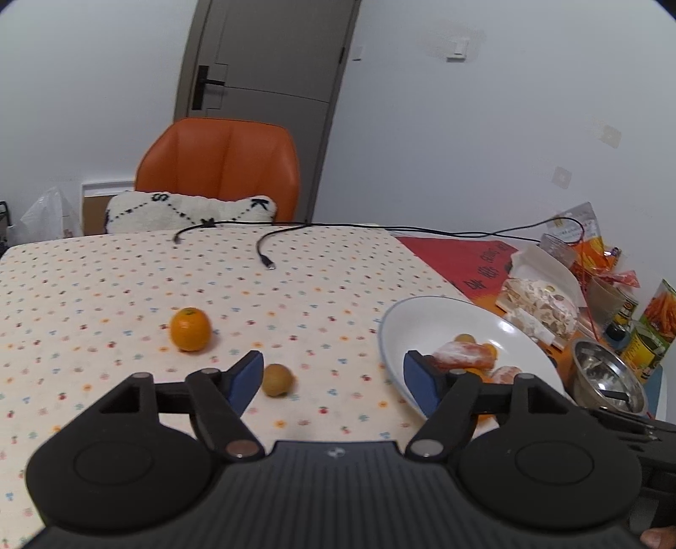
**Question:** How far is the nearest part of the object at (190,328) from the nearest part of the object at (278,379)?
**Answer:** about 0.061 meters

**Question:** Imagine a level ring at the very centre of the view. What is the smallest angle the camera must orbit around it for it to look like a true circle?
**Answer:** about 63 deg

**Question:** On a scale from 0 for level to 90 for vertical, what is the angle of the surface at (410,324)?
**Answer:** about 41 deg

